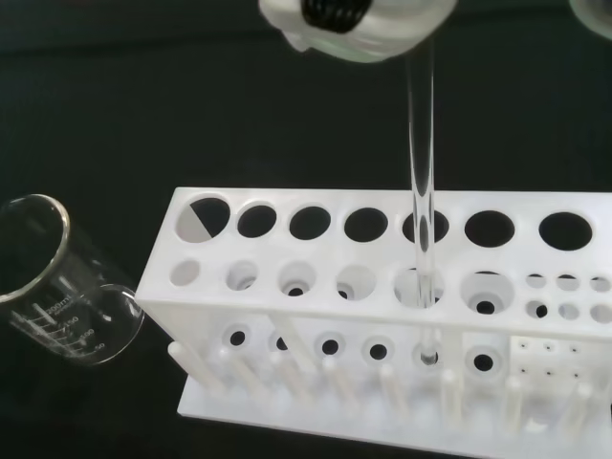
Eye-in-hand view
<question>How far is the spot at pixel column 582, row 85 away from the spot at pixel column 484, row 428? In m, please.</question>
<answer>0.255 m.</answer>
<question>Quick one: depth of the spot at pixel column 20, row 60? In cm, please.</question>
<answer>59.4 cm.</answer>
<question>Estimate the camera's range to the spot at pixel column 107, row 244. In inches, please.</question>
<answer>17.0 in.</answer>
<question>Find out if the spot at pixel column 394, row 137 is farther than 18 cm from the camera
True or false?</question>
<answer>True.</answer>
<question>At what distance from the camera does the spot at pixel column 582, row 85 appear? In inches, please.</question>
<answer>16.3 in.</answer>
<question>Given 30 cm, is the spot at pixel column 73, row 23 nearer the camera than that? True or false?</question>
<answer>False.</answer>
